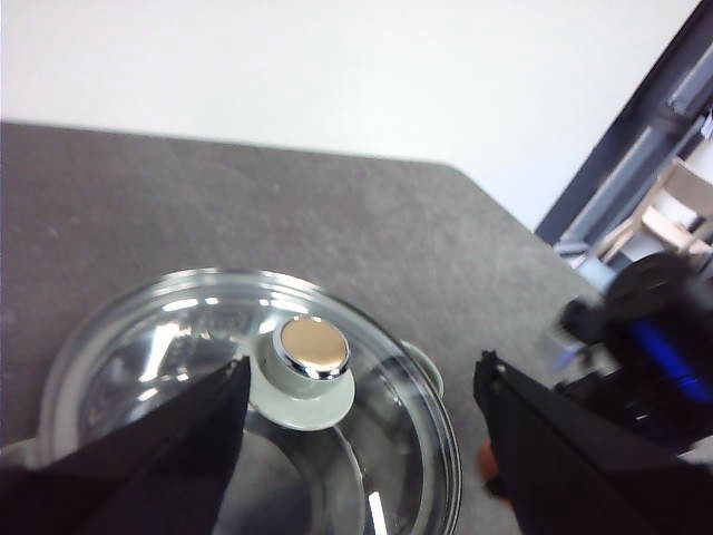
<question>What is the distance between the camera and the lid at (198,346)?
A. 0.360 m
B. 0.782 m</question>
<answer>A</answer>
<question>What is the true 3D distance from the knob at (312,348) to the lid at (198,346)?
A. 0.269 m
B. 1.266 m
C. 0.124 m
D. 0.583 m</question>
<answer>C</answer>
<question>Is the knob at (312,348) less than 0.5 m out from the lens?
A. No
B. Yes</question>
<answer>B</answer>
